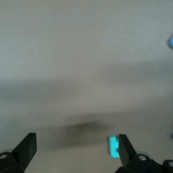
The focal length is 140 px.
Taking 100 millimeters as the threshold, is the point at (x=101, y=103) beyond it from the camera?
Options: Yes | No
Yes
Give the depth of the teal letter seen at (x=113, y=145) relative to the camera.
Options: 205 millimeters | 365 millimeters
205 millimeters
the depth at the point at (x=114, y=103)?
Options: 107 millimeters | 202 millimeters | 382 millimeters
202 millimeters
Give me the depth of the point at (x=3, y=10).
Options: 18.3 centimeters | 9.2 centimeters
18.3 centimeters
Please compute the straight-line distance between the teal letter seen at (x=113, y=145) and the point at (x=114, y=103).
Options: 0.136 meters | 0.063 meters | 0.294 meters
0.063 meters
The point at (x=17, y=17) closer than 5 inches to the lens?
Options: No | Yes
No
